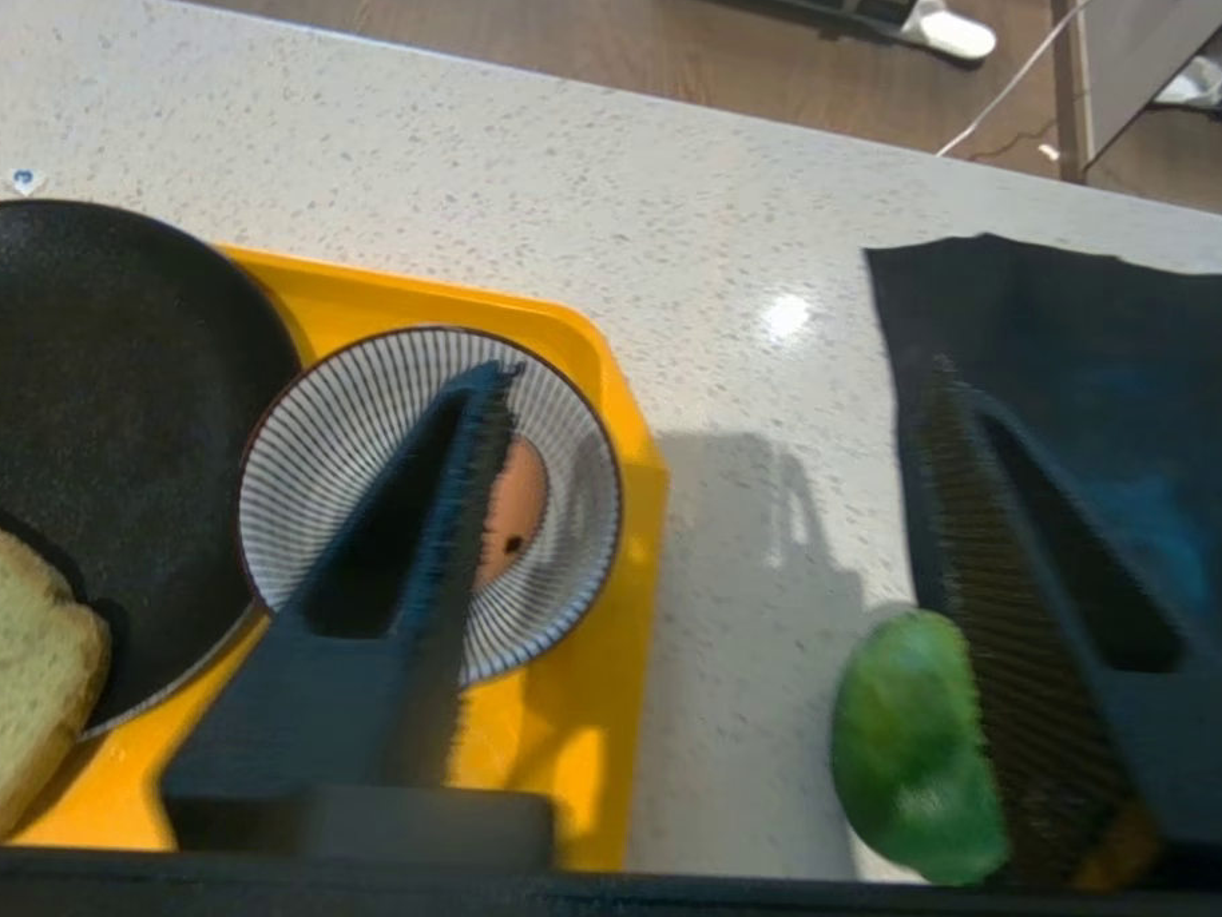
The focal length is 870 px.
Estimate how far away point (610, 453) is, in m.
0.257
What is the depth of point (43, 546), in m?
0.280
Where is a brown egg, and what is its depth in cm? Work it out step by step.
Location: (528, 484)
Edges: (504, 571), (529, 441)
Span in the image = √((529 − 504)² + (571 − 441)²) = 132 px
True span ≈ 4.1 cm
Distance = focal length × true span ÷ span in the image = 870 × 4.1 ÷ 132 = 27.0 cm
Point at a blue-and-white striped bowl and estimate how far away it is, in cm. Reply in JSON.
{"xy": [344, 413], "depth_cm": 27.3}
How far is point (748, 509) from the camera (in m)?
0.324
